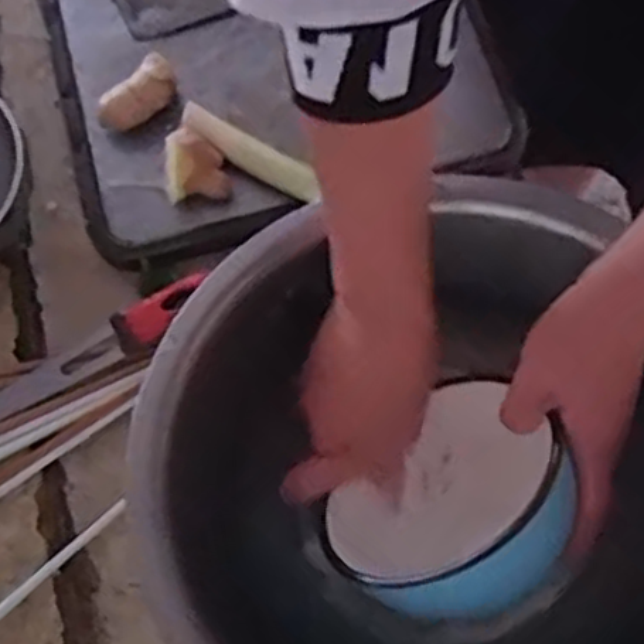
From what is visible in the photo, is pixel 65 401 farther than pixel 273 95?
No

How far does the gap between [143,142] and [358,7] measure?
0.33 metres

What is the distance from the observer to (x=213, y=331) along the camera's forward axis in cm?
50.6

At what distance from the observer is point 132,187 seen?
0.64m

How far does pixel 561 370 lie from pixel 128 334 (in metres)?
0.28

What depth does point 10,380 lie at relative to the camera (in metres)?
0.59

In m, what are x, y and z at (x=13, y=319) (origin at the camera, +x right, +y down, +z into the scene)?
(-0.206, -0.001, 0.622)

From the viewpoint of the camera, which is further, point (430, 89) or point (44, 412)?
point (44, 412)

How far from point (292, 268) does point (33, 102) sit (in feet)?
0.94

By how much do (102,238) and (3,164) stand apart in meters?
0.07

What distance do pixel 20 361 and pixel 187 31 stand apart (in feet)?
0.88

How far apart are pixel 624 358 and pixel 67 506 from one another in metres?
0.34

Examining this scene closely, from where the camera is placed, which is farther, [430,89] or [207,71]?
[207,71]

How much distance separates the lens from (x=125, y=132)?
65.4cm

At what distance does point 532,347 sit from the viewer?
45.6 cm

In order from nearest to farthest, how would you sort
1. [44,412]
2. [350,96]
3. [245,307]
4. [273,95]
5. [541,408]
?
1. [350,96]
2. [541,408]
3. [245,307]
4. [44,412]
5. [273,95]

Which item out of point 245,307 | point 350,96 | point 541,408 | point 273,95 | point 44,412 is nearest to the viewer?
point 350,96

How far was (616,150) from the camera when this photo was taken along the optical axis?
35.31 inches

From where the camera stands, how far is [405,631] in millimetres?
518

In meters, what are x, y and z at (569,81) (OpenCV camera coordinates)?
(0.234, -0.226, 0.884)

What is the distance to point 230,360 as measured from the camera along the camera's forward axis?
510 mm

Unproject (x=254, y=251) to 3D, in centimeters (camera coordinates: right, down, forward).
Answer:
(-3.8, -3.9, 52.0)

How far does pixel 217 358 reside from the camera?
0.51 metres
